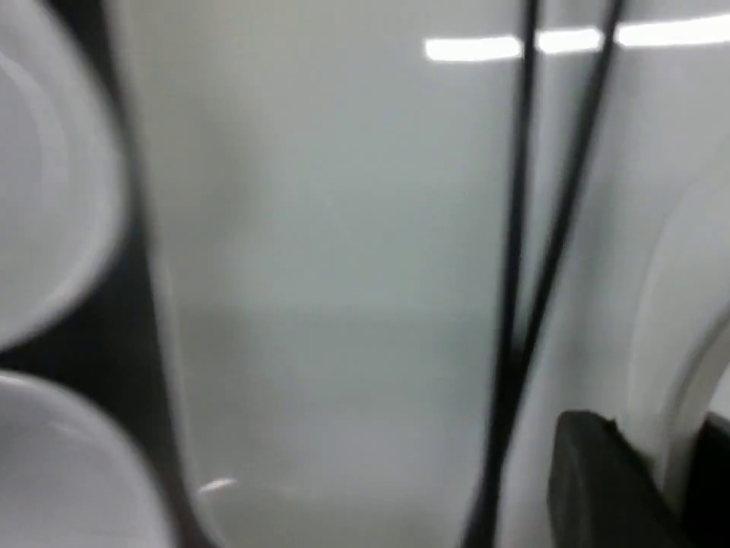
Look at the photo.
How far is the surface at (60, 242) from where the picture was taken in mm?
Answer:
214
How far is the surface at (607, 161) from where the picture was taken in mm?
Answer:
190
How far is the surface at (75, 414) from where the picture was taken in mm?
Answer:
232
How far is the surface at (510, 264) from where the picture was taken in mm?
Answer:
203
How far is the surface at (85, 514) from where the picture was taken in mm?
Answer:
254
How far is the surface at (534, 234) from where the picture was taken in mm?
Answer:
199
